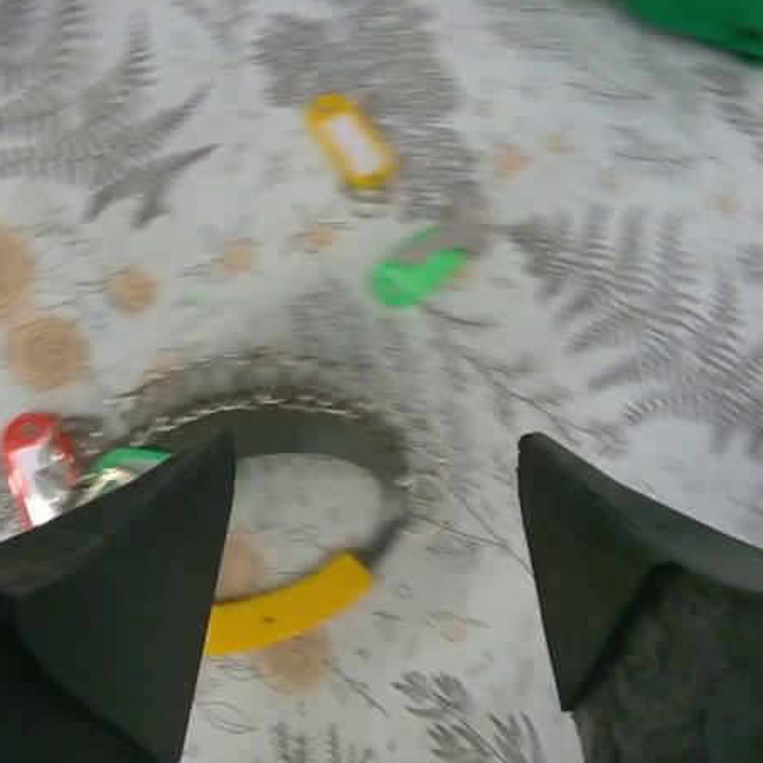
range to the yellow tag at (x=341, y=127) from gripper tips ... 180 millimetres.
